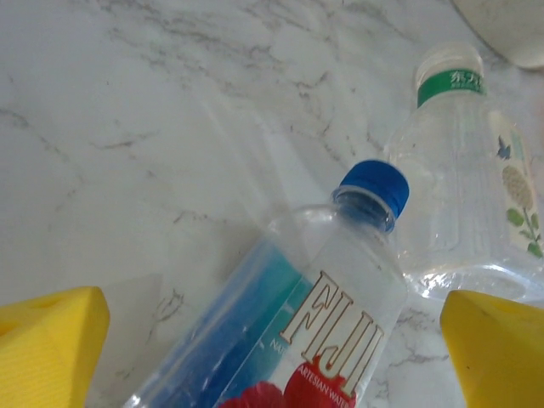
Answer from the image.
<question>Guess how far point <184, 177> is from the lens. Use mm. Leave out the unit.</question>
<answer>150</answer>
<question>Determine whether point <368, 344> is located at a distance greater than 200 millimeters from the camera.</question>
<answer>no</answer>
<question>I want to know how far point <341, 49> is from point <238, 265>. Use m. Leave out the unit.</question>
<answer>0.155</answer>
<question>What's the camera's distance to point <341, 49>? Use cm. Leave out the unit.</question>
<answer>21.5</answer>
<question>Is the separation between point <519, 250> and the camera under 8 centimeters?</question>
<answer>no</answer>
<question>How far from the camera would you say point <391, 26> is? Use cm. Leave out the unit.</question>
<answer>24.6</answer>
